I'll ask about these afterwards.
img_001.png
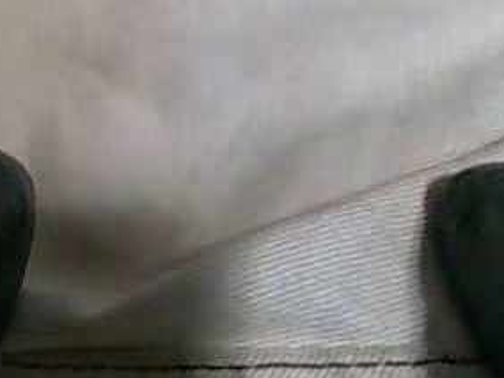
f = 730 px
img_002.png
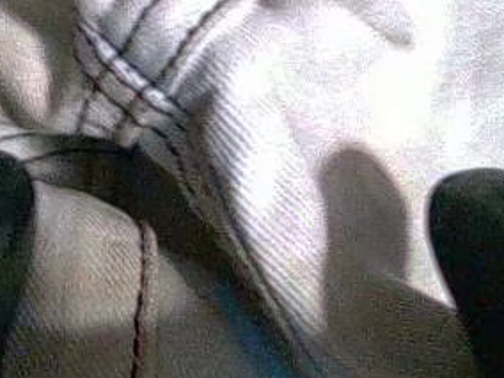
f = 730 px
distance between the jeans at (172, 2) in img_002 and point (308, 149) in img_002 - 2.9 centimetres
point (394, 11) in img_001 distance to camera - 11.2 centimetres
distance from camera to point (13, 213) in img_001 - 8.9 centimetres
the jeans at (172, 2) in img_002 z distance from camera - 10.1 centimetres
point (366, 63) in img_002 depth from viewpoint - 11.9 centimetres
